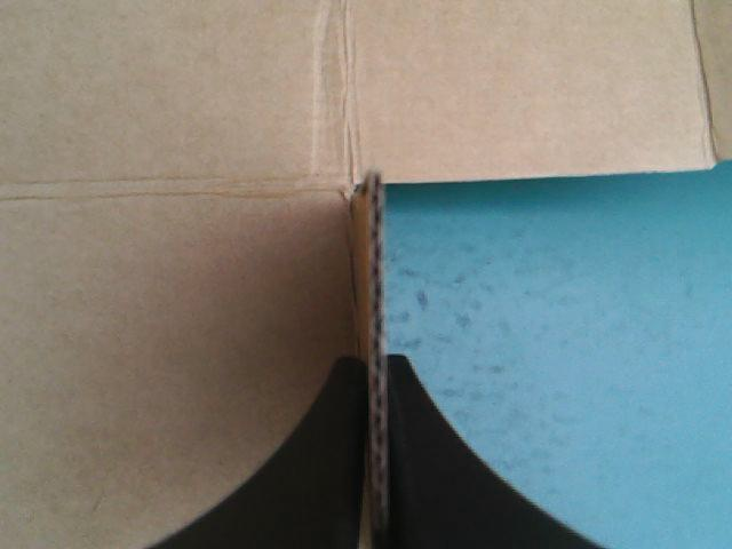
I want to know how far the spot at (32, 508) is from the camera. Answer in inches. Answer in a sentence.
I'd say 6.0in.

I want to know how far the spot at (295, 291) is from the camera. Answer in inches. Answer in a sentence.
I'd say 6.9in.

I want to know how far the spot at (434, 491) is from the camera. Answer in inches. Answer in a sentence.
I'd say 2.8in.

